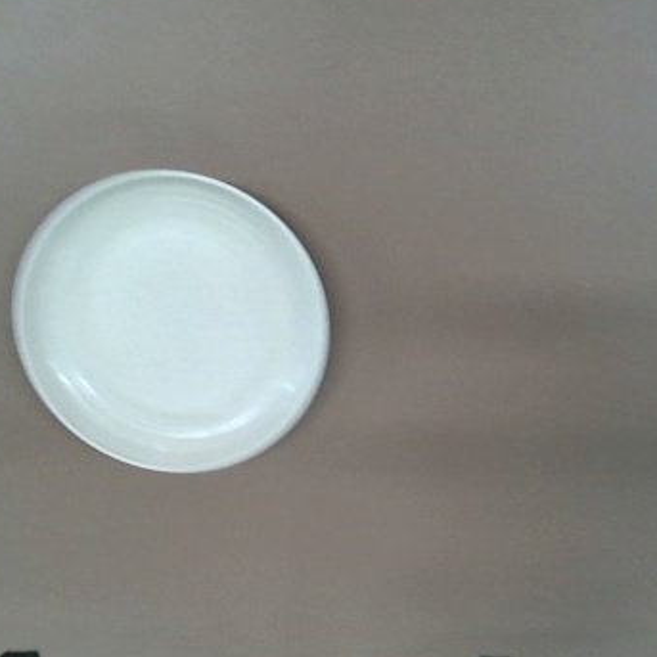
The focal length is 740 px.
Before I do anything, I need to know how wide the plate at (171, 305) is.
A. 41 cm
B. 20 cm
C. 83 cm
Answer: B
